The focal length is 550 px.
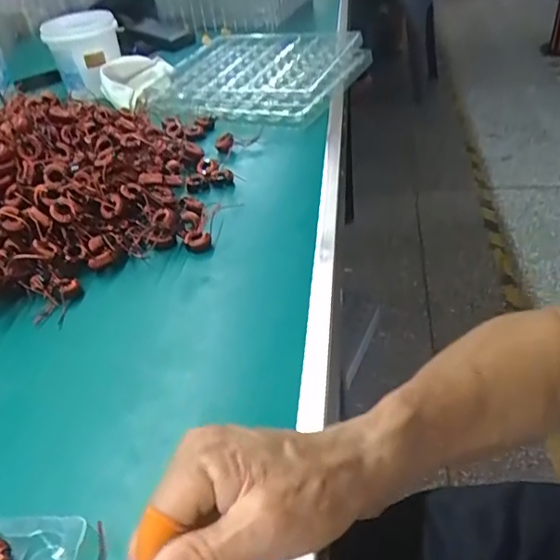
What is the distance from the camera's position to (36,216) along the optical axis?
1.759 feet

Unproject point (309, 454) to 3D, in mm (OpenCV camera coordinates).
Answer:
(13, 75, 238)

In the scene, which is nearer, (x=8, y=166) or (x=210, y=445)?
(x=210, y=445)

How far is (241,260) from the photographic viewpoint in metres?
0.546

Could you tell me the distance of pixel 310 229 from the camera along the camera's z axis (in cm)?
57.7

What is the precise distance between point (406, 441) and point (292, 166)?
473 millimetres

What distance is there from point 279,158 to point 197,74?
28.2 cm

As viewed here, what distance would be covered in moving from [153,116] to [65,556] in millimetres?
633

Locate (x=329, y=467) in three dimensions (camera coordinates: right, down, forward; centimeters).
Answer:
(2.1, 8.1, 23.7)

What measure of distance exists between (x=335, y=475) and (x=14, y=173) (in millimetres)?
480

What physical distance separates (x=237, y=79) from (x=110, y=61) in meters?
0.226

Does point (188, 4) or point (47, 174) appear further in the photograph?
point (188, 4)

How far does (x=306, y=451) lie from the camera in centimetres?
23.9

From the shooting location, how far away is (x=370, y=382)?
4.315 ft

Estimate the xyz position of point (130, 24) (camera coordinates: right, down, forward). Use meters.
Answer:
(-0.317, -0.542, 1.168)

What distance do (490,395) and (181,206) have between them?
1.246 feet

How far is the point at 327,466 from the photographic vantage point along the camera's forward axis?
237mm

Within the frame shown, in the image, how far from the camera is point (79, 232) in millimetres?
543

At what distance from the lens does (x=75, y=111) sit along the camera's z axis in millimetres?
678

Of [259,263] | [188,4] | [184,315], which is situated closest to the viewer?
[184,315]

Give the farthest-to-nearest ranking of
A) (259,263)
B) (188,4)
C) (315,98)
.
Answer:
1. (188,4)
2. (315,98)
3. (259,263)

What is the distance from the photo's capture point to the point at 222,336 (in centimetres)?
46.0

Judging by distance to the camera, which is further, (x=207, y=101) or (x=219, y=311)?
(x=207, y=101)
